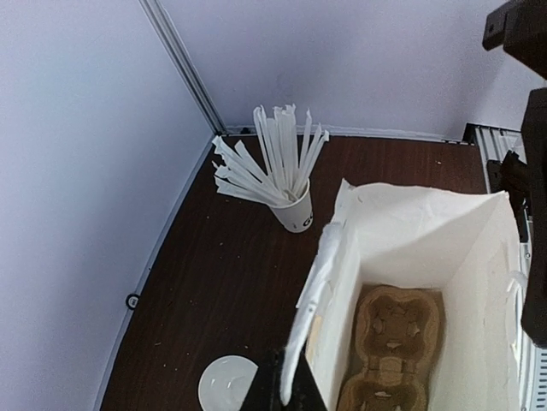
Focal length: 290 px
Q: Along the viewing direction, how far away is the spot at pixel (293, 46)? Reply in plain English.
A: The distance from the camera to the spot at pixel (293, 46) is 57.1 cm.
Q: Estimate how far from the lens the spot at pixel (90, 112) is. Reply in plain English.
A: The distance from the camera to the spot at pixel (90, 112) is 46.2 cm.
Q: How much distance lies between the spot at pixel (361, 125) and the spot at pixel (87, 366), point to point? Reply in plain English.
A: Taking depth into account, the spot at pixel (361, 125) and the spot at pixel (87, 366) are 87.7 cm apart.
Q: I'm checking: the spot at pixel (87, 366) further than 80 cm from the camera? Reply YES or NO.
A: NO
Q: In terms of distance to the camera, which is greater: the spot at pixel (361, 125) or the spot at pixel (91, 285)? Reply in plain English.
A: Of the spot at pixel (361, 125) and the spot at pixel (91, 285), the one with the larger depth is the spot at pixel (361, 125).
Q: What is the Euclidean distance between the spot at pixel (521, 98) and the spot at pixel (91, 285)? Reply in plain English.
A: The spot at pixel (91, 285) lies at a distance from the spot at pixel (521, 98) of about 103.5 cm.
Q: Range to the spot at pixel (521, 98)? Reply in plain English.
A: Along the camera's viewing axis, the spot at pixel (521, 98) is 46.4 cm out.
